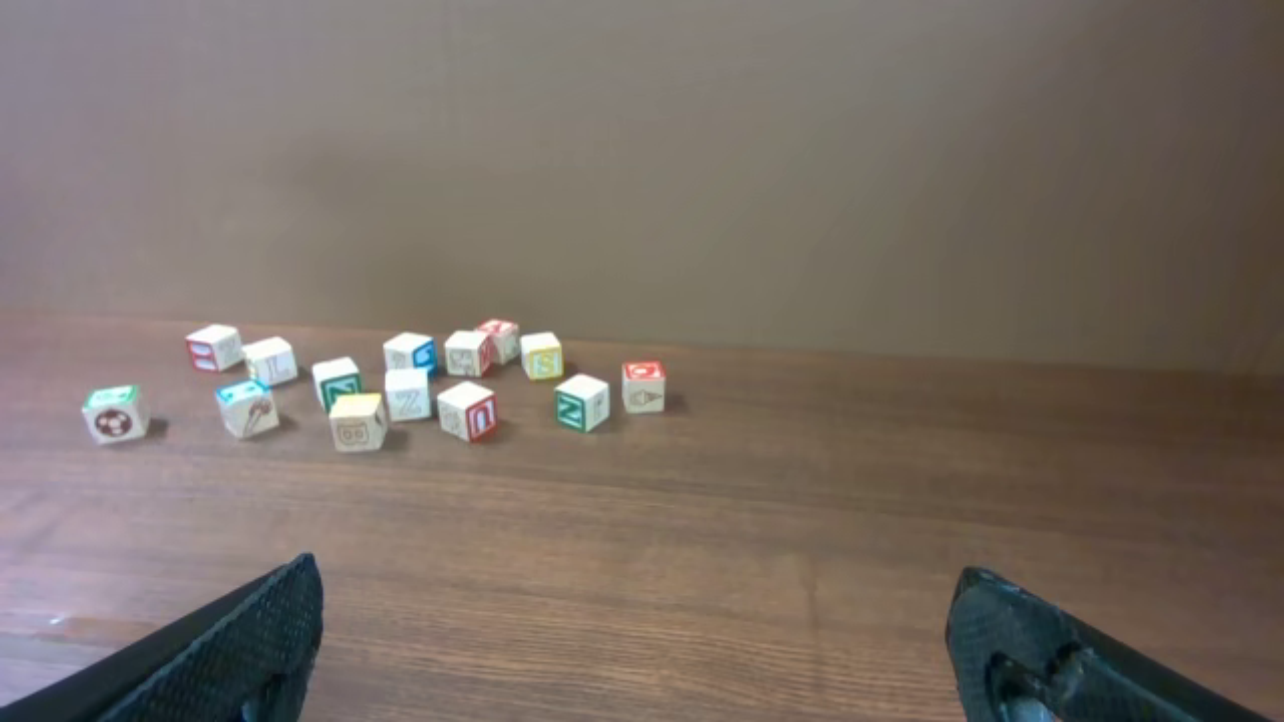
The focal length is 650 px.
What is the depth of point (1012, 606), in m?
0.080
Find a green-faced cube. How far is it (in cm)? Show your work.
Pixel: (113, 410)
Opposite edges: (111, 387), (120, 441)
Size in the image = √((120 - 111)² + (441 - 387)²) = 55 px
Real size ≈ 3.9 cm
Depth = focal length · real size / size in the image = 650 · 3.9 / 55 = 46.1 cm
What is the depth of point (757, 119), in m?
0.542
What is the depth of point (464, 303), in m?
0.640
